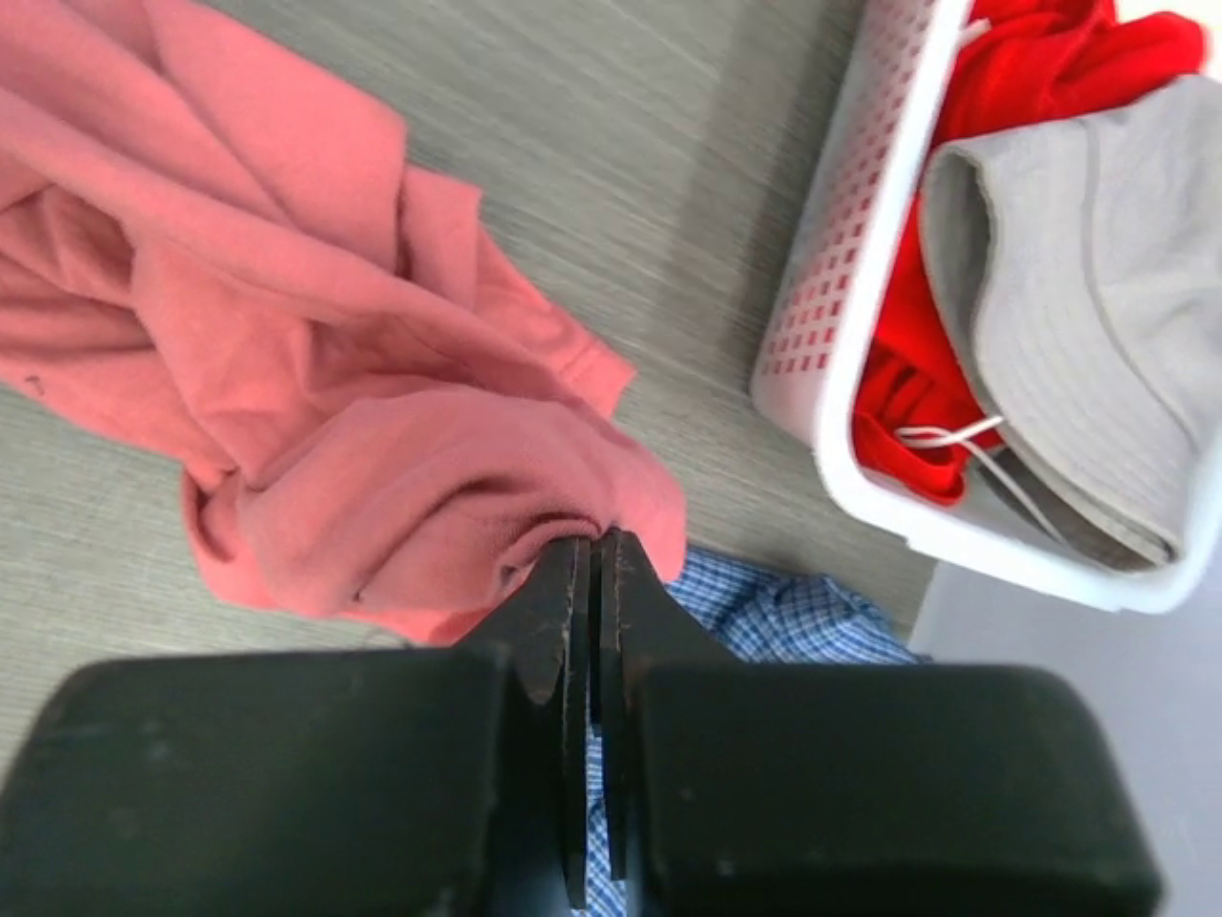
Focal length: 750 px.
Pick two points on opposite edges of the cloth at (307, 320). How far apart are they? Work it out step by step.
Real size ≈ 13.3 cm
Endpoints: (172, 457), (449, 178)
Size in the image = √((449 − 172)² + (457 − 178)²) = 393 px
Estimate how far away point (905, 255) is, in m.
0.288
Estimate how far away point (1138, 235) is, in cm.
27.5
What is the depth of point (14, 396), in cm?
24.2
